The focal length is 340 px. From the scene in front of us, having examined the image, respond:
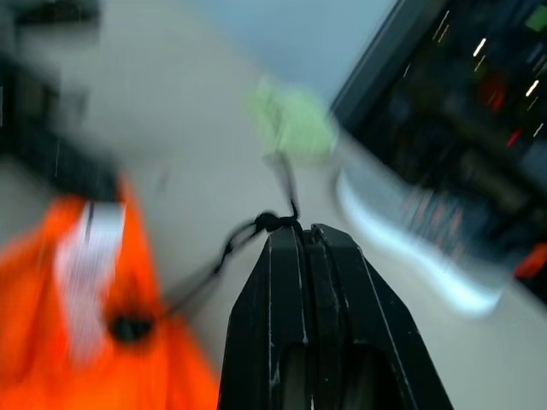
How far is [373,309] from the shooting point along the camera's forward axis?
2.47 inches

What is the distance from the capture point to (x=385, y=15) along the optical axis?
0.740 m

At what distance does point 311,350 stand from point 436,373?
0.021m

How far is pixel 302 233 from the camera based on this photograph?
91 millimetres

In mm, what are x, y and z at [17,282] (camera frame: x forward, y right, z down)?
(184, -140, 44)

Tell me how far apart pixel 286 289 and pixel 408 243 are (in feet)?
1.267

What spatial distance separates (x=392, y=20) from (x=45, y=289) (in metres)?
0.813

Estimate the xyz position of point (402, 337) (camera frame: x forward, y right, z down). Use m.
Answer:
(0.060, 0.024, 0.024)

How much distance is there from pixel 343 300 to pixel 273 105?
0.482 m

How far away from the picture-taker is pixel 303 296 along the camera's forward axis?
0.065 metres

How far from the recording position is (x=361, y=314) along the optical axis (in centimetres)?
6.1

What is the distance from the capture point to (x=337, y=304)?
0.064 metres

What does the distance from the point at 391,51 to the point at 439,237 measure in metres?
0.550

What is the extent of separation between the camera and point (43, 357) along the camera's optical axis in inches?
6.95

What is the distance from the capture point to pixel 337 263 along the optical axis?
0.071 m

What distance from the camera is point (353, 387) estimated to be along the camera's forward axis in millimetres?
60

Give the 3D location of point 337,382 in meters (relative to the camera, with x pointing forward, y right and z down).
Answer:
(0.060, 0.012, 0.032)
